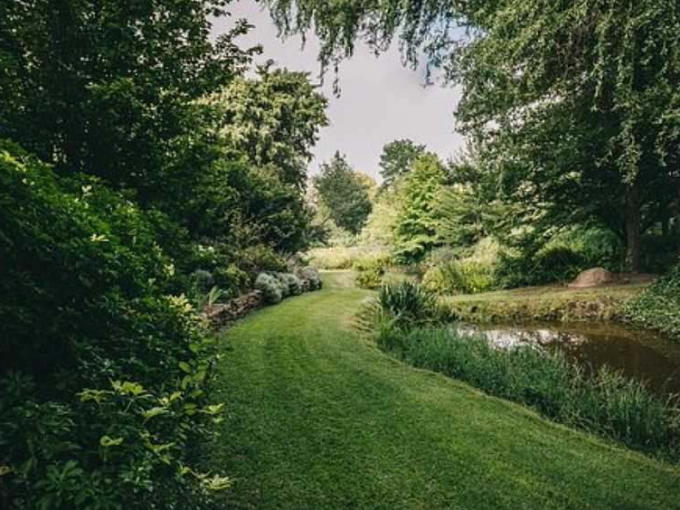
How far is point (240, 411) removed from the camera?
3901mm

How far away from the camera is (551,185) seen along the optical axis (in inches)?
433

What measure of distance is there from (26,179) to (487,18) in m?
7.65

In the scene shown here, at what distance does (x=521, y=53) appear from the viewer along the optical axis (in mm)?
7154

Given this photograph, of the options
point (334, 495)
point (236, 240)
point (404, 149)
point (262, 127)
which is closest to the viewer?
point (334, 495)

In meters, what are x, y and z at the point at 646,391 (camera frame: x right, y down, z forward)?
(3.72, 1.66, 5.12)

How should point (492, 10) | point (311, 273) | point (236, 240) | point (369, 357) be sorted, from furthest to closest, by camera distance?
point (311, 273), point (236, 240), point (492, 10), point (369, 357)

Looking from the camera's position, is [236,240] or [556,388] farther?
[236,240]

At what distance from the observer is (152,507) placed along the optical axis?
1.53 m

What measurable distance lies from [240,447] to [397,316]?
456cm

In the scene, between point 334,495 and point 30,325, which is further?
point 334,495

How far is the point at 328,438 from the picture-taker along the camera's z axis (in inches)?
138

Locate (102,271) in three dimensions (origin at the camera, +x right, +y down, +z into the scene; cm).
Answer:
(-115, 8, 191)

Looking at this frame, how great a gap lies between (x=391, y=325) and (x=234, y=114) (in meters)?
16.3

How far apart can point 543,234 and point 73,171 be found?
37.4 feet

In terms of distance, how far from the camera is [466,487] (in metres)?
2.94

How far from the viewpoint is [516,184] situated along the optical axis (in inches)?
429

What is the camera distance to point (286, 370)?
5090 mm

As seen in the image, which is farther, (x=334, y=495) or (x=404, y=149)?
(x=404, y=149)

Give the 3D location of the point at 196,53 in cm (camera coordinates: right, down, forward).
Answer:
(-189, -265, 518)

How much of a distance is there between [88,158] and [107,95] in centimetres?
102

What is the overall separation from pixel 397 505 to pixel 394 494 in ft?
0.33

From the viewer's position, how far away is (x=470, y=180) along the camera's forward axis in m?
12.6
